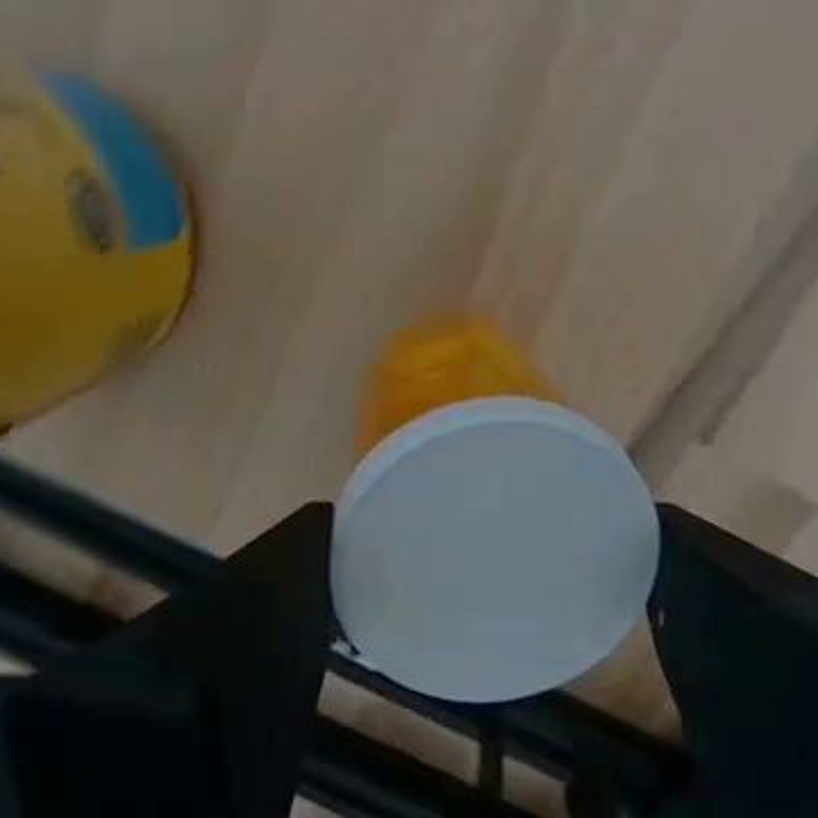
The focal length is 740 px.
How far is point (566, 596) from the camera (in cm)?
9.8
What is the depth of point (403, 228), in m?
0.169
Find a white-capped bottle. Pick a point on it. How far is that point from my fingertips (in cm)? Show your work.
Where the fingertips would meet: pixel (500, 544), depth ≈ 11.0 cm
White-capped bottle: pixel (494, 546), depth ≈ 9.5 cm
Ahead = object depth - fingertip depth = 9.5 - 11.0 = -1.5 cm
Right of the fingertips ≈ -0.2 cm
Down from the fingertips ≈ -0.2 cm
Total distance = √(ahead² + right² + down²) = √((-1.5)² + (-0.2)² + (-0.2)²) = 1.5 cm
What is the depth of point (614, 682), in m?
0.257
